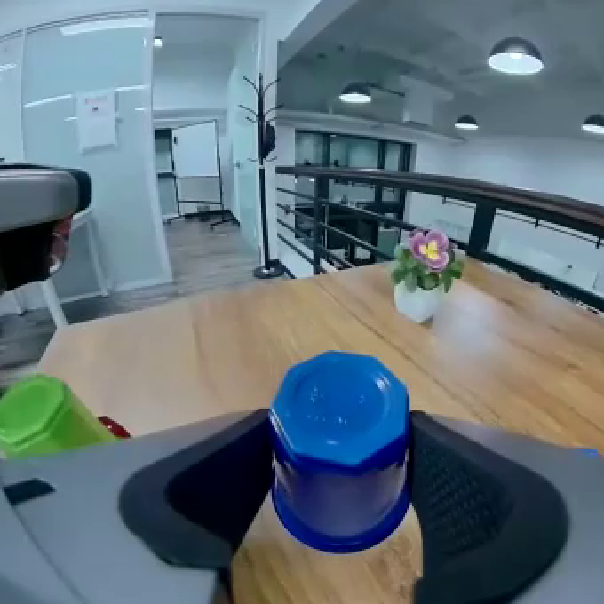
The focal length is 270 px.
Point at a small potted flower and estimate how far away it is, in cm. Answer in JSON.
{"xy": [425, 265], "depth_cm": 37.1}
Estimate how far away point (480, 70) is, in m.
3.22
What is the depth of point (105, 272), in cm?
183.7
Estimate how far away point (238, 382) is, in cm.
30.0
